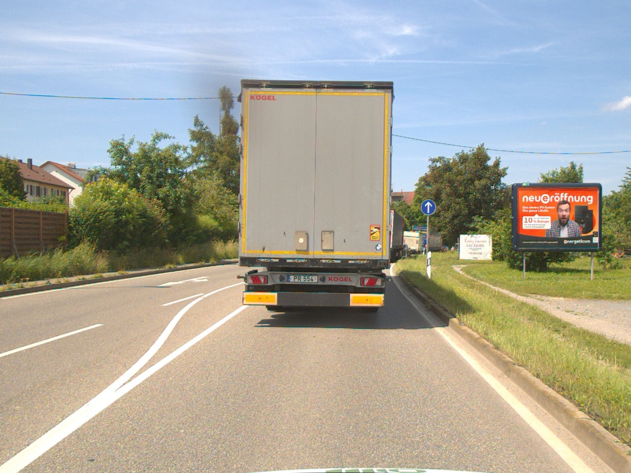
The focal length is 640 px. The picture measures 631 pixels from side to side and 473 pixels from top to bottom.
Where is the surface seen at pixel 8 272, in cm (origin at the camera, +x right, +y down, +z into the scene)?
(-835, 92, 1772)

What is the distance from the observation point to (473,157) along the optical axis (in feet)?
164

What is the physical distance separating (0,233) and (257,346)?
1280 cm

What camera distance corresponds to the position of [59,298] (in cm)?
1517

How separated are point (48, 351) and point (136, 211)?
18.0 metres

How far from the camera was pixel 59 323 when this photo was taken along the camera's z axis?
36.9 ft

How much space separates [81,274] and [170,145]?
12.7m

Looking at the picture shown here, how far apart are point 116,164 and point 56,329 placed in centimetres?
2255

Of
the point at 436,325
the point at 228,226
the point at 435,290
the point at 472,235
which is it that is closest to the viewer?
the point at 436,325

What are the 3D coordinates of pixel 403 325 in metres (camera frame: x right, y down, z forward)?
(1.51, 1.45, 10.89)

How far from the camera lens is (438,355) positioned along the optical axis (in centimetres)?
835

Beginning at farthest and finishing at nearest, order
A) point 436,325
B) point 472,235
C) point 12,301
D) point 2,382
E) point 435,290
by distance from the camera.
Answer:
point 472,235, point 435,290, point 12,301, point 436,325, point 2,382

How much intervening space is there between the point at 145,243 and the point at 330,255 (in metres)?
19.3

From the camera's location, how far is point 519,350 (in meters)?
7.40

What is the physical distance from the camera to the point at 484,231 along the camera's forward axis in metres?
46.6

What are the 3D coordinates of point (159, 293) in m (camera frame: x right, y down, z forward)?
(-4.09, 1.41, 16.87)

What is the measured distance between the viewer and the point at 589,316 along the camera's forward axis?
51.6 feet

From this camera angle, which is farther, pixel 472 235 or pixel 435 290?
pixel 472 235

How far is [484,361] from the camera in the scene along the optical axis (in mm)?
7869

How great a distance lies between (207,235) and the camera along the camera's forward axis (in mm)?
38487

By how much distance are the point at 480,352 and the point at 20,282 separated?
12.1 metres

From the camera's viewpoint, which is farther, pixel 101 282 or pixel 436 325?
pixel 101 282

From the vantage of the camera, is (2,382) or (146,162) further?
(146,162)
